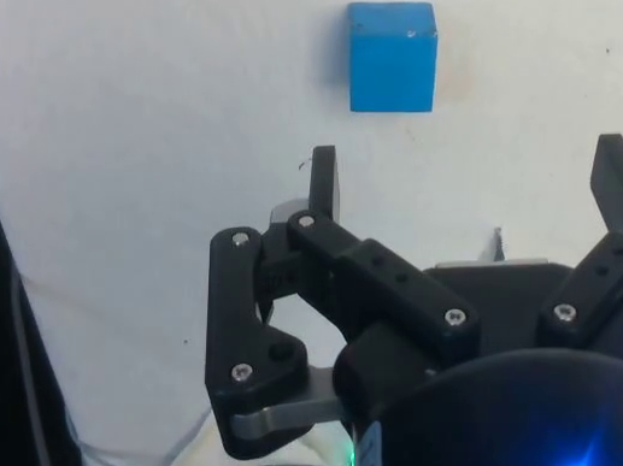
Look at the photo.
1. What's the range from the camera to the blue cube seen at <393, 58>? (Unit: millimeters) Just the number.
424
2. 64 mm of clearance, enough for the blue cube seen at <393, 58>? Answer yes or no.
Yes
